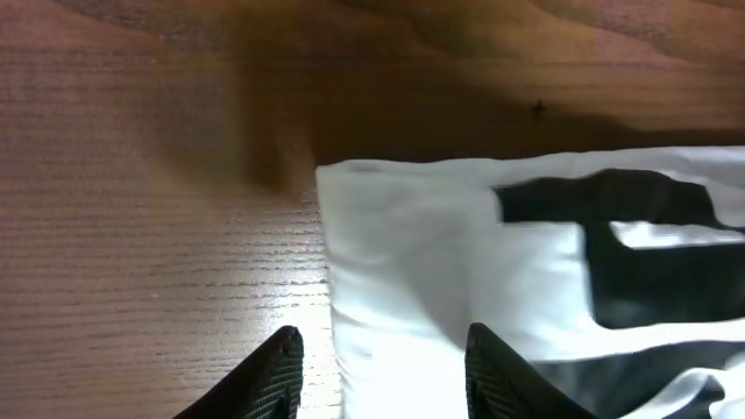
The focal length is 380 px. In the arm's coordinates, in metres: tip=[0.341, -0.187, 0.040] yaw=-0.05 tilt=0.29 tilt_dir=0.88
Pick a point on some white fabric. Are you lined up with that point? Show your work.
White fabric: at (438, 269)
Going straight down, the gripper lands at: (351, 275)
Gap right in the picture ≈ 0.032 m
Gap up in the picture ≈ 0.003 m
Picture right, in the arm's axes = (cos(yaw), sin(yaw)) = (cos(-0.05), sin(-0.05)) = (0.999, -0.050)
Picture up, in the arm's axes = (-sin(yaw), cos(yaw)) = (0.050, 0.999)
Move = gap right · picture right + gap up · picture up = 0.032 · (0.999, -0.050) + 0.003 · (0.050, 0.999) = (0.032, 0.001) m
Target = tip + move = (0.341, -0.187) + (0.032, 0.001) = (0.373, -0.186) m
Distance to move = √(0.032² + 0.001²) = 0.032 m
Lined up (within 0.02 m)? 0.032 ≥ 0.02, so no
